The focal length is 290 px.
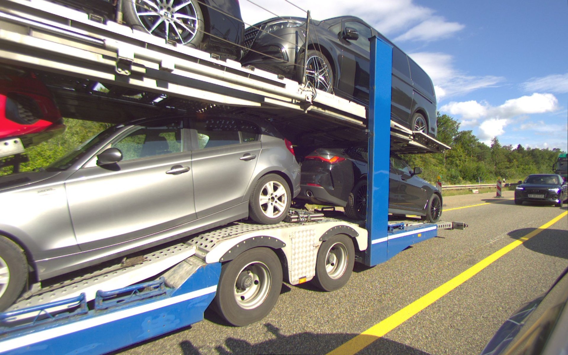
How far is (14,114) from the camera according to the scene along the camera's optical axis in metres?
2.11

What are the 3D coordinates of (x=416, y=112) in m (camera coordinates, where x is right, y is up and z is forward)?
(2.82, 1.23, 6.08)

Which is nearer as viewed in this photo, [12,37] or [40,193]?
[12,37]

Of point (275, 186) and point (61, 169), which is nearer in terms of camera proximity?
point (61, 169)

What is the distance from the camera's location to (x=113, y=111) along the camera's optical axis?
13.8 ft

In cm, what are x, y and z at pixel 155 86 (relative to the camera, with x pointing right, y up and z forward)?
(-107, 73, 253)

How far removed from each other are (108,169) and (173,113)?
7.92ft

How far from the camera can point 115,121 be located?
13.5 feet

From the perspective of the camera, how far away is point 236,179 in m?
3.25

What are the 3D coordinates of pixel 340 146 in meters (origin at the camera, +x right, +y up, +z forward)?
(0.98, 0.43, 4.77)

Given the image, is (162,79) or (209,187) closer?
(162,79)

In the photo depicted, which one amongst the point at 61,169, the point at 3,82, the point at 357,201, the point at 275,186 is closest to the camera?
the point at 3,82

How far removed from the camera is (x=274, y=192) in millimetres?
3722

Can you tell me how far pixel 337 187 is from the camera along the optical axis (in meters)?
4.46

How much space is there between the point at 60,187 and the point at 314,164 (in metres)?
3.24

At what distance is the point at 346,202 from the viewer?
4604 millimetres

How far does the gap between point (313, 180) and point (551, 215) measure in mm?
11553

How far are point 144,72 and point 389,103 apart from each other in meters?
3.60

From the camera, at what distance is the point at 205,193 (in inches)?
119

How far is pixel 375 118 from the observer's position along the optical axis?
14.6 ft

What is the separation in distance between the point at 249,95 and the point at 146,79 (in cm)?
103

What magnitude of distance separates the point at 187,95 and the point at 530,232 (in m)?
9.02

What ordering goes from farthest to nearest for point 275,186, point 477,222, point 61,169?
point 477,222
point 275,186
point 61,169
